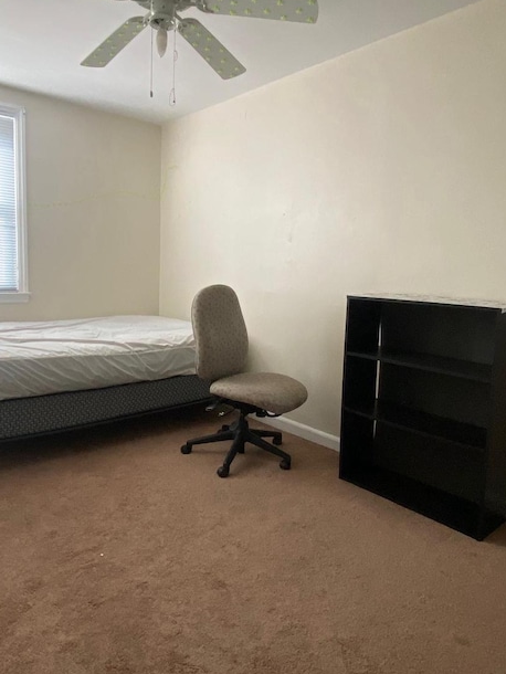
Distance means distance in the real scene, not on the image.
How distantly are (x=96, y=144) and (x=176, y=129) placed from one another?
0.73 metres

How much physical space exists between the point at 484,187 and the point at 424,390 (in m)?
1.08

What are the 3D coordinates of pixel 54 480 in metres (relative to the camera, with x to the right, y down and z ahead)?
(-1.07, 0.77, 2.49)

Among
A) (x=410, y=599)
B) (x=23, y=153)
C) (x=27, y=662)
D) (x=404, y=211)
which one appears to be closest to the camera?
(x=27, y=662)

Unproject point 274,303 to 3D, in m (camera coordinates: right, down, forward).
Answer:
(0.15, -0.25, 3.40)

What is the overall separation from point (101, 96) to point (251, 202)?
150 cm

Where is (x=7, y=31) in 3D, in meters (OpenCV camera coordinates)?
(-1.39, -1.73, 2.51)

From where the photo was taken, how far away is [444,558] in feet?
6.49

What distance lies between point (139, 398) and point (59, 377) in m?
0.58

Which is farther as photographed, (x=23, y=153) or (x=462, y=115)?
(x=23, y=153)

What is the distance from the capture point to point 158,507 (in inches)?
89.1

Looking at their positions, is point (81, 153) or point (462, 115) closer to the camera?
point (462, 115)

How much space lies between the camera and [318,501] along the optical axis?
2.41 meters

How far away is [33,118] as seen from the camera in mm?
3576

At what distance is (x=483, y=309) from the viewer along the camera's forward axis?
208 centimetres

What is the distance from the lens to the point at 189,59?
2.84m

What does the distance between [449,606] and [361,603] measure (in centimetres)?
30

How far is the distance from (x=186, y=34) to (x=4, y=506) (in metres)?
2.30

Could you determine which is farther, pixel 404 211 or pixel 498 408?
pixel 404 211

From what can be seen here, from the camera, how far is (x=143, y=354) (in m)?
3.02

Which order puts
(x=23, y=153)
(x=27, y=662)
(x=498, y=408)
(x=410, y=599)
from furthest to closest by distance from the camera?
1. (x=23, y=153)
2. (x=498, y=408)
3. (x=410, y=599)
4. (x=27, y=662)

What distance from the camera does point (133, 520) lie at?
7.01 ft

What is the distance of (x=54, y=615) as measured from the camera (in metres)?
1.54
